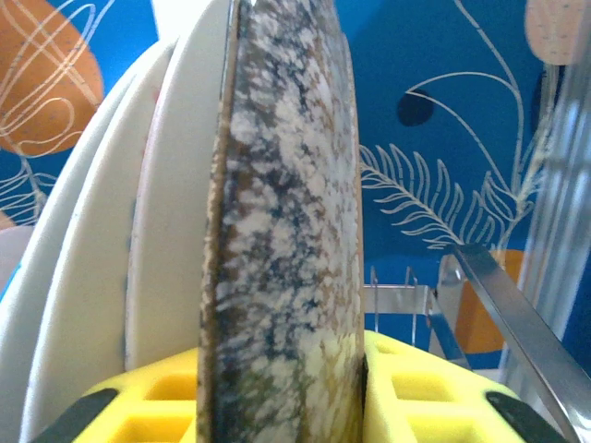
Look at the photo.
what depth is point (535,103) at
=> 35 cm
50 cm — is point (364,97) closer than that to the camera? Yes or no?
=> yes
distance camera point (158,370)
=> 7 cm
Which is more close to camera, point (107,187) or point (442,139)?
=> point (107,187)
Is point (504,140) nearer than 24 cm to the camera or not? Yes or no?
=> no
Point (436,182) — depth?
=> 38 cm
